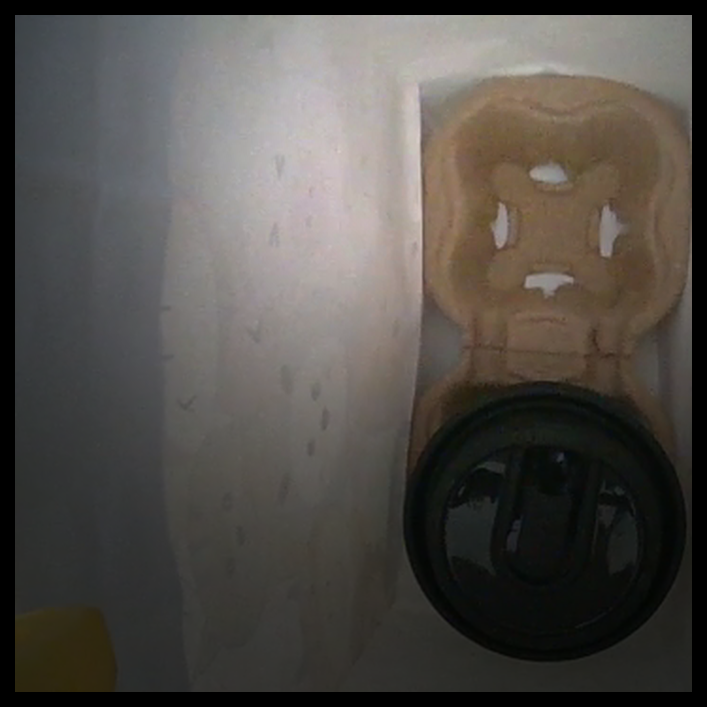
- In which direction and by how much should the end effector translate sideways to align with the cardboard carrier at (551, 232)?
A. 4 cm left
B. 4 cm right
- B. 4 cm right
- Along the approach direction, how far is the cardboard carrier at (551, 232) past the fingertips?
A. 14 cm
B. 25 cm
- B. 25 cm
